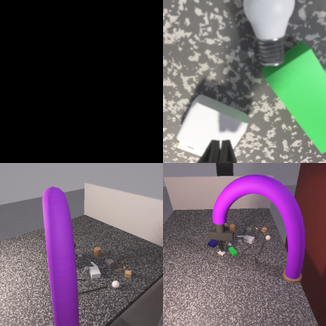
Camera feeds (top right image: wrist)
Vertically, in the gripper's view, how far is the plug from the jaws' center line? Report lengths in centimetres. Answer in a sentence. The gripper-frame vertical offset from the gripper line to the plug comes out to 1.0 cm up.
In which direction and by how much should the end effector translate sideways to align with the plug? Report lengths in centimetres. Answer in a sentence. Compared with the fingertips, the plug sits off to the side by 0.7 cm left.
Approach-axis distance from fingertips to the plug, please. Report lengths in centimetres. Answer in a sentence. Measured along the approach axis, the fingertips are short of the plug by 1.0 cm.
